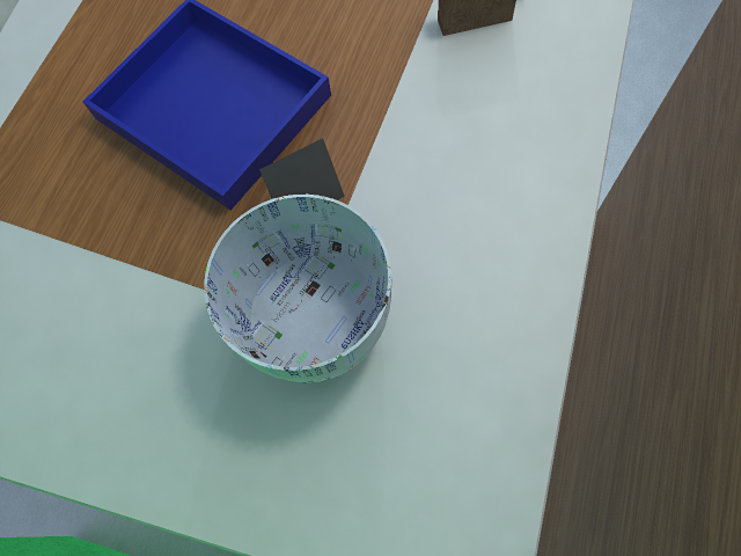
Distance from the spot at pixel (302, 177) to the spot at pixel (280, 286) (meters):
0.10
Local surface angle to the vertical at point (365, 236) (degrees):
3
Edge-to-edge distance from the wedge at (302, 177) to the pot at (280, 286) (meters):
0.03
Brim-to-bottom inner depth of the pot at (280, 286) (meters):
0.09
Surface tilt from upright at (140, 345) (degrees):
90
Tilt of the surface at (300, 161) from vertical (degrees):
25
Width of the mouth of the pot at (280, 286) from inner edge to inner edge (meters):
0.14
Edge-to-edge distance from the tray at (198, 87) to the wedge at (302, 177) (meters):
0.03
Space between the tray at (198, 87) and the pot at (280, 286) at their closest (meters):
0.07
